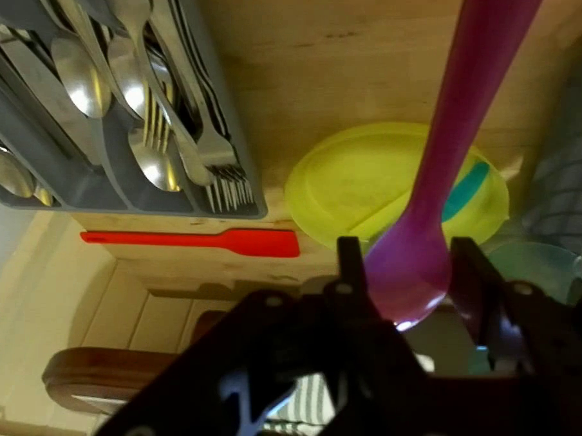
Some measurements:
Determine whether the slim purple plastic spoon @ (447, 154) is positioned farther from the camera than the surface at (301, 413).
No

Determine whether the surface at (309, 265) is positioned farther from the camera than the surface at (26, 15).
Yes

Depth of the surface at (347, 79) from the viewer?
The camera sees the surface at (347, 79) at a depth of 31.9 cm.

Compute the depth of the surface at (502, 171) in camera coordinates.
The distance between the lens and the surface at (502, 171) is 36.4 cm.

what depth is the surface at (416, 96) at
The surface at (416, 96) sits 32.1 cm from the camera.

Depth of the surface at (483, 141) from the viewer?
Relative to the camera, the surface at (483, 141) sits at a depth of 34.2 cm.

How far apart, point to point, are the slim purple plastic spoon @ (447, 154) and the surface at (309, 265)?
A straight line from the slim purple plastic spoon @ (447, 154) to the surface at (309, 265) would be 41.3 cm long.

